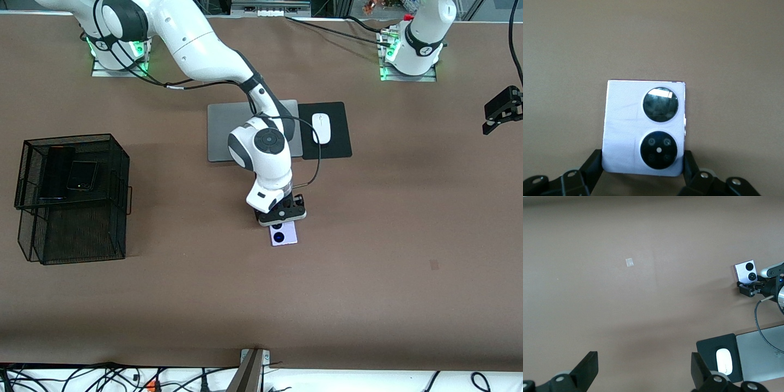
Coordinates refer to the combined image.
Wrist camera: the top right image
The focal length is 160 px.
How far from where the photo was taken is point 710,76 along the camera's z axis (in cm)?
16.5

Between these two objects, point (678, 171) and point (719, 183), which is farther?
point (678, 171)

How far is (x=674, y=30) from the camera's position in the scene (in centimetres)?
17.7

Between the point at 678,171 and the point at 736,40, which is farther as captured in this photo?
the point at 736,40

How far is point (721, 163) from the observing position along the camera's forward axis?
150mm

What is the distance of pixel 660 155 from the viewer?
0.444 ft

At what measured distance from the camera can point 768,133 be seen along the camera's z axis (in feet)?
0.499

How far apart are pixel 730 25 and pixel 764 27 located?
0.121ft

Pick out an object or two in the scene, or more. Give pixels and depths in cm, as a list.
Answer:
- lavender phone (643, 127): 14.1 cm

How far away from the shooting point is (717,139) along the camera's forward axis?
0.506 feet

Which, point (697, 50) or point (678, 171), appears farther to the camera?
point (697, 50)

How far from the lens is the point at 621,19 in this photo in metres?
0.184

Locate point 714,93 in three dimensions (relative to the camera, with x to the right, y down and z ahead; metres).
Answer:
(0.061, -0.006, 0.162)

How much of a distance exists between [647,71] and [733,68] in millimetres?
91

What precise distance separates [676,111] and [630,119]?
0.042 m

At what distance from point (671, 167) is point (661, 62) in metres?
0.106

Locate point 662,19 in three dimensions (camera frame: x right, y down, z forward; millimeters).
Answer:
(9, -91, 180)

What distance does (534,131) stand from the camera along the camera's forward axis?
16.7cm
